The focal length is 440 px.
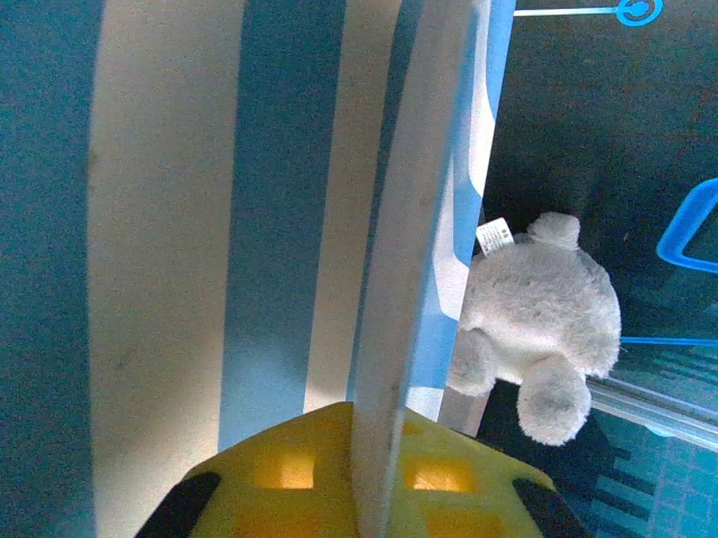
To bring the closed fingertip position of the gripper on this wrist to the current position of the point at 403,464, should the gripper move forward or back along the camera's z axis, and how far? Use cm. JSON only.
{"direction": "back", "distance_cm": 2.5}

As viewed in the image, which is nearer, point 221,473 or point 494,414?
point 221,473

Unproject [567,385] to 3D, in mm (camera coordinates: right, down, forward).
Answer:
(159, 89, 332)

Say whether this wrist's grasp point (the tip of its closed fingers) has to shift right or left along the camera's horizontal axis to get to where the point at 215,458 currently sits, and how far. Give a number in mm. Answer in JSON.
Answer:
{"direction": "left", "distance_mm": 23}

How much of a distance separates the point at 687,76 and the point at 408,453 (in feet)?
0.795

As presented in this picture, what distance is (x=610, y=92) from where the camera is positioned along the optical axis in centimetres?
23.6

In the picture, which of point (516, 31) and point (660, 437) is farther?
point (660, 437)

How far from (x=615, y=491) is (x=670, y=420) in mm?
157

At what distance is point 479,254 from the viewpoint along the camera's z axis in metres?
0.367

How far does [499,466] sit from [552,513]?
0.011 metres

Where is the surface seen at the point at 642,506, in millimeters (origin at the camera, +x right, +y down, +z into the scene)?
(487, 409, 743)

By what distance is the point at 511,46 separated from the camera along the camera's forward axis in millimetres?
233

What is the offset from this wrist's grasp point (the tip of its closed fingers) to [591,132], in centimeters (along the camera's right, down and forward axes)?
(14.3, -11.8, 17.4)

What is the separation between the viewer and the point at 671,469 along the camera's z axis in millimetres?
751

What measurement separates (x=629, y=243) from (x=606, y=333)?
8.9 cm

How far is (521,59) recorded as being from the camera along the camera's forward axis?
0.238 meters

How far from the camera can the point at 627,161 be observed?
0.278 meters

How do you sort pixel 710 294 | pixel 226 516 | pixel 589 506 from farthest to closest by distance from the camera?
pixel 589 506 > pixel 710 294 > pixel 226 516

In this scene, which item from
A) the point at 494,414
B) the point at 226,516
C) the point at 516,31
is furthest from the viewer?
the point at 494,414

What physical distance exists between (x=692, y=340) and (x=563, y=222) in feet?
0.943

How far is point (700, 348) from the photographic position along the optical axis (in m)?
0.502

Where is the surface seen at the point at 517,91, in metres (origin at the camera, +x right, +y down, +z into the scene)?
(0.095, -0.106, 0.259)

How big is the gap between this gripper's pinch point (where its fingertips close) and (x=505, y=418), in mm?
872

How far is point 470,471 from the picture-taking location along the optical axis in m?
0.066

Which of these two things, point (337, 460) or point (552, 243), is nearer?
point (337, 460)

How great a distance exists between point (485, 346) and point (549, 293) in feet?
0.222

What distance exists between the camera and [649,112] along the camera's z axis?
23.8cm
